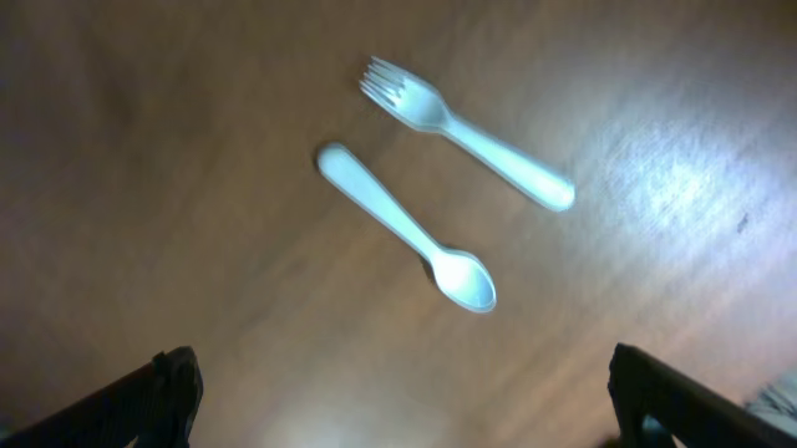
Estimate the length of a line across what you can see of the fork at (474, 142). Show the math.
Real size: about 16.1 cm
Edge pixels: (368, 71), (570, 206)
Apparent size = sqrt((570 - 368)^2 + (206 - 71)^2) = 243 px
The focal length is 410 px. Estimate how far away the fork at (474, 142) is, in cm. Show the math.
Distance = focal length * real size / apparent size = 410 * 16.1 / 243 = 27.2 cm
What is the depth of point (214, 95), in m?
0.255
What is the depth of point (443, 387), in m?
0.333
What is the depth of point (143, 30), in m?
0.242
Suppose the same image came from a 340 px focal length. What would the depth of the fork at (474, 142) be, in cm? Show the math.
Distance = focal length * real size / apparent size = 340 * 16.1 / 243 = 22.5 cm
